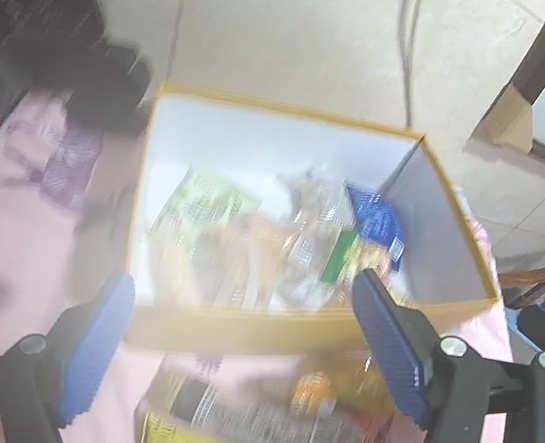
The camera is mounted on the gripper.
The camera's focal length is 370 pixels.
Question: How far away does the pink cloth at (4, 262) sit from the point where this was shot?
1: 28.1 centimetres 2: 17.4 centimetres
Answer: 1

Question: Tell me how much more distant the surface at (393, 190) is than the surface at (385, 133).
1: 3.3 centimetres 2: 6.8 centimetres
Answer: 2

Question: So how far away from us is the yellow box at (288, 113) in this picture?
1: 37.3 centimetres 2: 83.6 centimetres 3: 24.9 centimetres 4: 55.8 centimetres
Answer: 1

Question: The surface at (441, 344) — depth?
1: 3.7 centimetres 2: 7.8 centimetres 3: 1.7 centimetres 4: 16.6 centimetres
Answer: 2

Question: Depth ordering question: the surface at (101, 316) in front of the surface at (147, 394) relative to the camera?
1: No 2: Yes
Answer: 2

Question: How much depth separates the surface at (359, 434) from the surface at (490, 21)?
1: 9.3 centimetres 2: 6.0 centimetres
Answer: 1

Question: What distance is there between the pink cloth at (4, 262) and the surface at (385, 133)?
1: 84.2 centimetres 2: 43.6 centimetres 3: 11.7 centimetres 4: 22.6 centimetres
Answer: 2

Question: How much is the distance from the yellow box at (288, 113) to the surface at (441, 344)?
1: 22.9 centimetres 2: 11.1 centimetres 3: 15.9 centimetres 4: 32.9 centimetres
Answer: 4

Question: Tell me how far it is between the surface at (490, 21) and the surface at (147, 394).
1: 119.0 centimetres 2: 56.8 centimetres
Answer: 2

